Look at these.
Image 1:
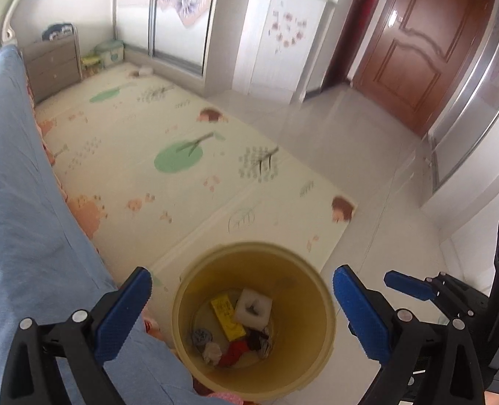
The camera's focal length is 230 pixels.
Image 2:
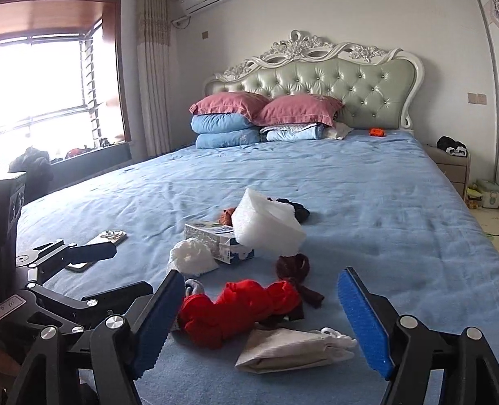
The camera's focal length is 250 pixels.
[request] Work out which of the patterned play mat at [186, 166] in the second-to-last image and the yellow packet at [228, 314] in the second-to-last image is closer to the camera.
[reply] the yellow packet
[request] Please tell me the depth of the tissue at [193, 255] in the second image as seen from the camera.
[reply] 325mm
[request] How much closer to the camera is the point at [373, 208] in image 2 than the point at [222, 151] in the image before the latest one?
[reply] 448mm
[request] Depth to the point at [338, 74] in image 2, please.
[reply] 1812mm
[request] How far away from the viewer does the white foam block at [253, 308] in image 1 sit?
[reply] 518mm
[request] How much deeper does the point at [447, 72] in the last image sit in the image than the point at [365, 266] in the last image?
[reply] 1088mm
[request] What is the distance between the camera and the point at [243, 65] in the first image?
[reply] 1136mm
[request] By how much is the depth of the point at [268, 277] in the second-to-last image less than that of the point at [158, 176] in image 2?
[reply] 638mm
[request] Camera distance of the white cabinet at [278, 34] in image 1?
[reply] 938mm
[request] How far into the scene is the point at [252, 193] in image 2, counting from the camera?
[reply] 365mm
